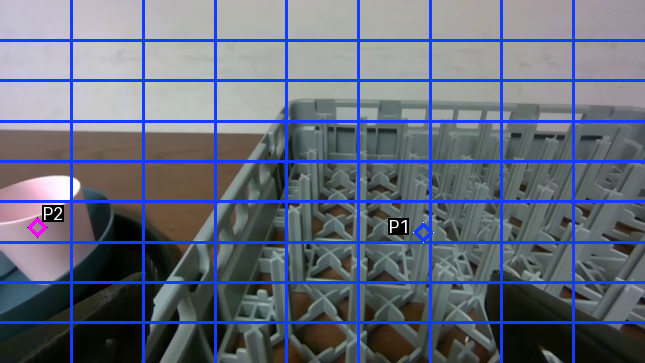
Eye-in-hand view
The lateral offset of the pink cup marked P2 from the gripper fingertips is 22 cm to the left.
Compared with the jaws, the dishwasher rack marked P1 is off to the right.
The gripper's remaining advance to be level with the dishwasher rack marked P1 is 16 cm.
